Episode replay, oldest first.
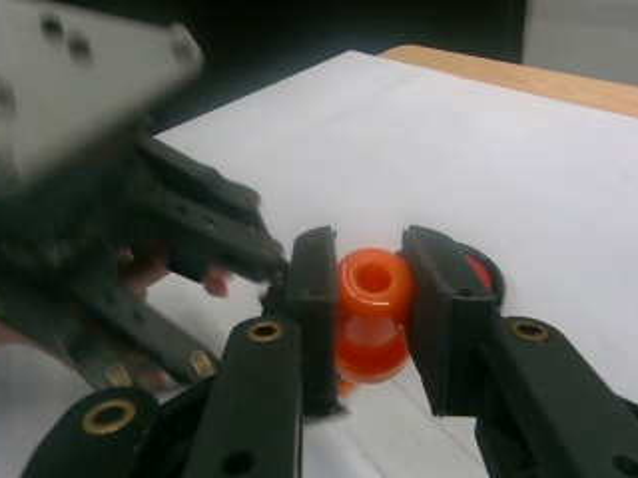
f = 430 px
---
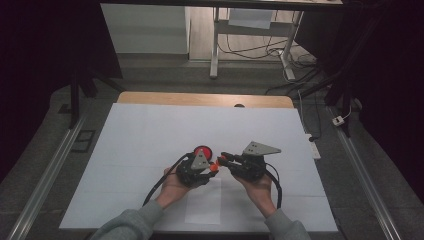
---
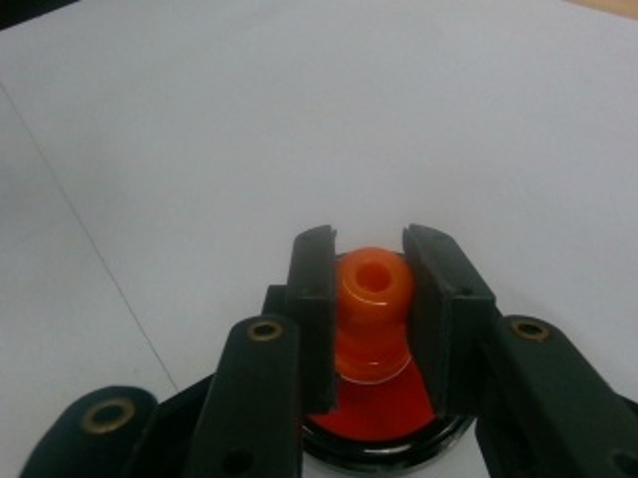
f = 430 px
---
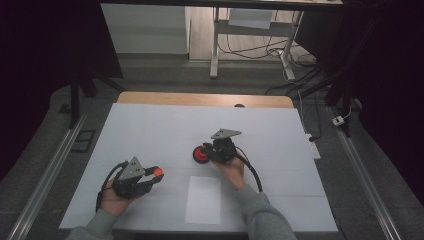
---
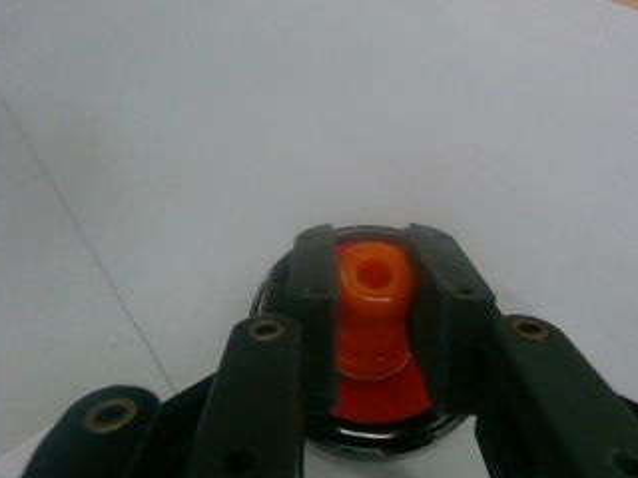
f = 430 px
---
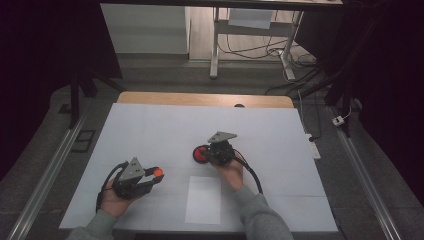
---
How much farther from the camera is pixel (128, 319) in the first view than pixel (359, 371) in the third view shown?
3.0 cm
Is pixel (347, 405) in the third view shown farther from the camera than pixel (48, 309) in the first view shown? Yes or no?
no
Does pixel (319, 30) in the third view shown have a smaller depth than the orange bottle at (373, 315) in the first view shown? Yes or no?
no
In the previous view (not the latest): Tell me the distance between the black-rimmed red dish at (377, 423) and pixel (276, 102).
14.9 cm
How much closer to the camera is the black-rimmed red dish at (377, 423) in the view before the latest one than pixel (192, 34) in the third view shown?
19.1 cm
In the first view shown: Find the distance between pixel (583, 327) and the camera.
20.8 cm
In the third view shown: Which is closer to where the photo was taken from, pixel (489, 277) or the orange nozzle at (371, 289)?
the orange nozzle at (371, 289)
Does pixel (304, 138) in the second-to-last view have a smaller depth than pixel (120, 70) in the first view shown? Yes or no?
no
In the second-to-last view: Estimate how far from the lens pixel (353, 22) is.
24.0 cm
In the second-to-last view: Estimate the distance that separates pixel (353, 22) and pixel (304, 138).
9.8 cm
